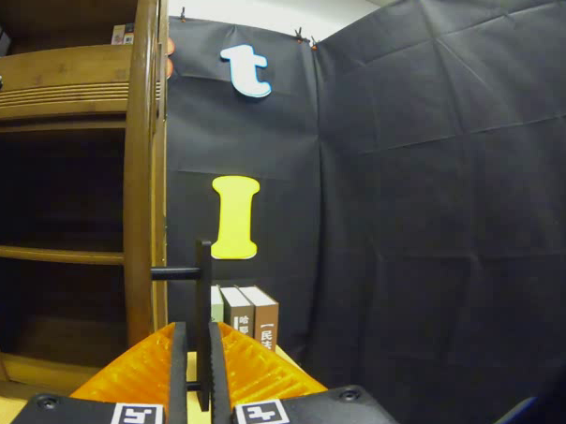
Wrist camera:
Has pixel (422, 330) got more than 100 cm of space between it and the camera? nope
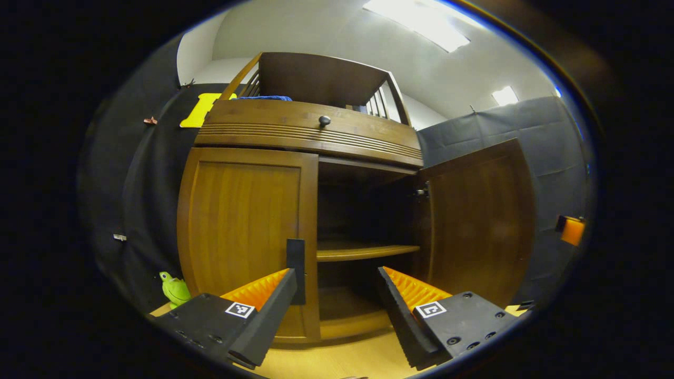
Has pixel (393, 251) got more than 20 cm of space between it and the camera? yep
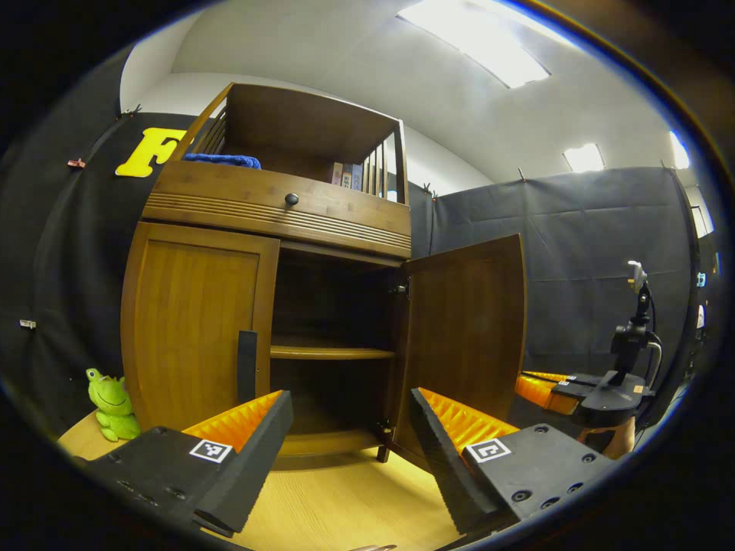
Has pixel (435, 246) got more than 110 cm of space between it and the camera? yep
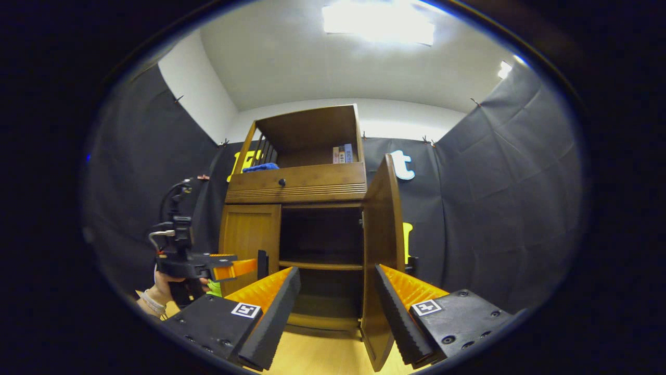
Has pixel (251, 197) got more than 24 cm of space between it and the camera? yep
